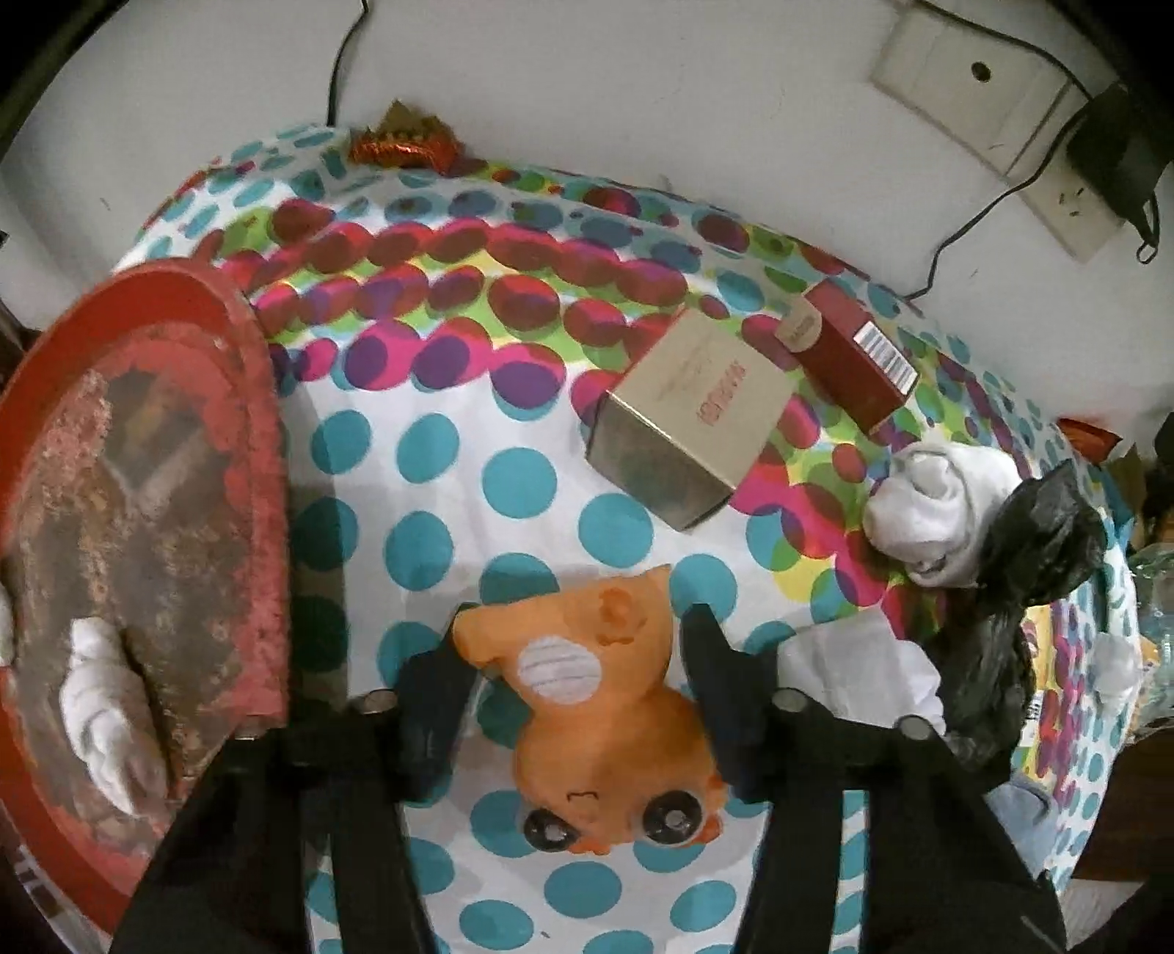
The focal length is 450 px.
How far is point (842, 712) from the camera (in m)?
0.099
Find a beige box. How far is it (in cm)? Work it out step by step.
Location: (698, 410)
Edge pixels: (627, 373), (752, 467)
Size in the image = √((752 - 627)² + (467 - 373)²) = 156 px
True size ≈ 4.0 cm
Depth = focal length × true size / size in the image = 450 × 4.0 / 156 = 11.5 cm
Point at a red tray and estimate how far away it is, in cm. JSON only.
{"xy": [257, 456], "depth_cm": 9.9}
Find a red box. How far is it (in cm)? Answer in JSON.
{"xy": [859, 351], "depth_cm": 15.1}
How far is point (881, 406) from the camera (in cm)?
15.7
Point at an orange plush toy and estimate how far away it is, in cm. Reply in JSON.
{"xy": [607, 704], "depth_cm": 8.9}
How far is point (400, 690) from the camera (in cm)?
7.9
